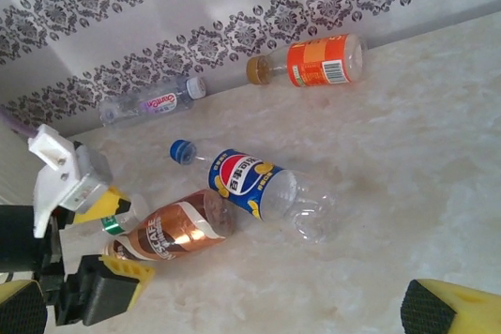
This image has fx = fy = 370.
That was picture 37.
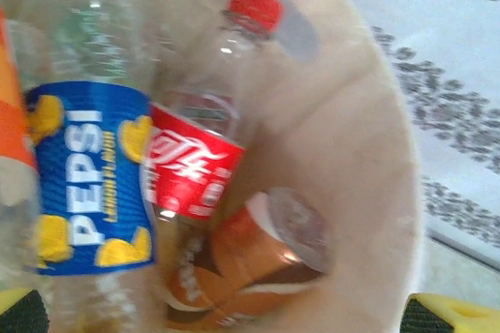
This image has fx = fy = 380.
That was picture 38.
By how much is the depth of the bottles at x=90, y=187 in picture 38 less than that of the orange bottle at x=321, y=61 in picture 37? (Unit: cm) 29.2 centimetres.
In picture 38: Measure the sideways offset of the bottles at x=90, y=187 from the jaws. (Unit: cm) 5.3 centimetres to the left.
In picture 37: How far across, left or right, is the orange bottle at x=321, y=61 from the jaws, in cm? 12.0 centimetres to the right.
